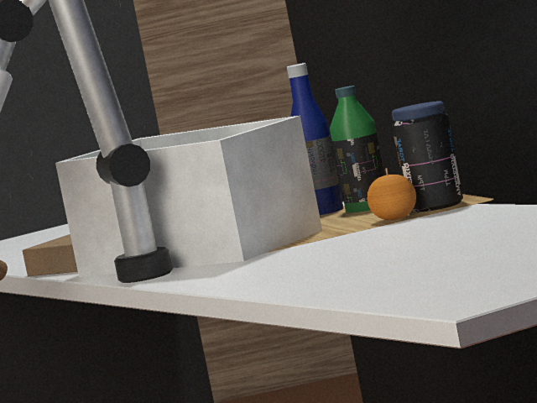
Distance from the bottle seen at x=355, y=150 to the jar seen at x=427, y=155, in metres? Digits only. 0.18
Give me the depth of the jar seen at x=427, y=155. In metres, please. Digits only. 3.15
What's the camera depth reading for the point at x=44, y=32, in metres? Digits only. 3.95
